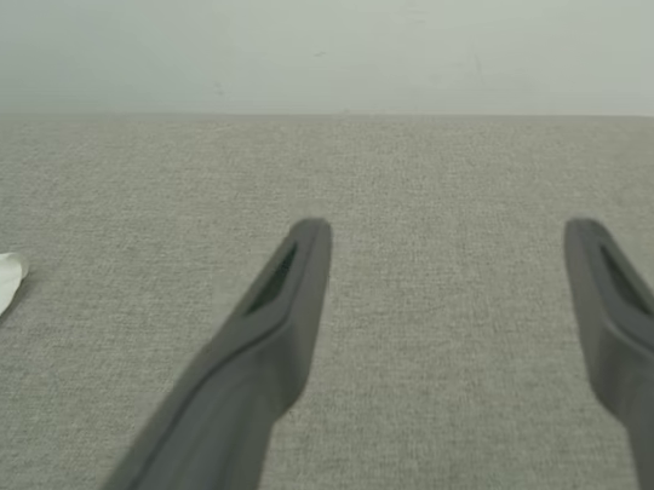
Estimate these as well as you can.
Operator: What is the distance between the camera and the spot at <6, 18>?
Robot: The depth is 24.1 inches.
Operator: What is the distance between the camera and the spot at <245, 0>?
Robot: The depth is 22.6 inches.
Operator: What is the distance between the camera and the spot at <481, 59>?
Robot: The depth is 22.9 inches.
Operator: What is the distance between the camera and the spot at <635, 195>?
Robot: The depth is 12.4 inches.
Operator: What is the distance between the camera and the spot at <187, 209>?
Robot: The depth is 12.7 inches.
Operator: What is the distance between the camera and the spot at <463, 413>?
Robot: The depth is 8.4 inches.
